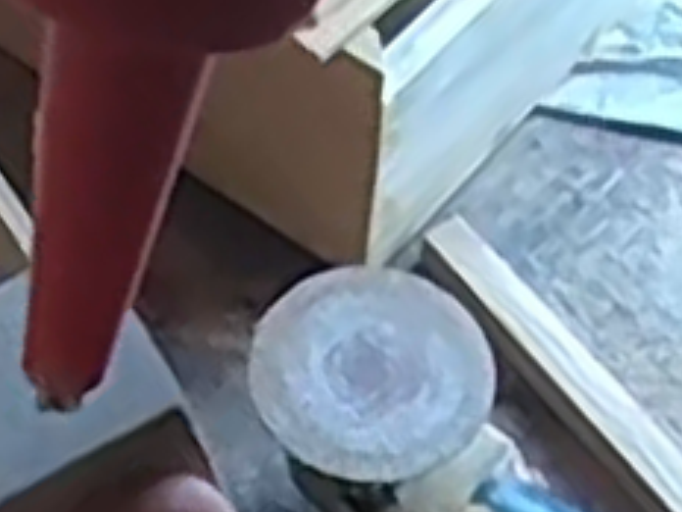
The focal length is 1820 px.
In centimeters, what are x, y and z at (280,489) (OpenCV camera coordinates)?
(-2.7, 10.5, 81.9)

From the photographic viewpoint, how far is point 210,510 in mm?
195

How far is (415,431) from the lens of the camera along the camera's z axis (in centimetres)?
71.6

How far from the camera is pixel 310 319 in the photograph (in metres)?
0.740

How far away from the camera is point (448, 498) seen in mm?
750

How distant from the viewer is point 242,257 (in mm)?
868

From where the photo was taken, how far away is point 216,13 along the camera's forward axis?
0.153 m

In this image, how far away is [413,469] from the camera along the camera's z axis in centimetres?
71.0

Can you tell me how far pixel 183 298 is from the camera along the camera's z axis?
0.869 m

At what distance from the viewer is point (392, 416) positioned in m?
0.719

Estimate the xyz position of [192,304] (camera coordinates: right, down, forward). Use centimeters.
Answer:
(-7.1, 2.3, 87.0)
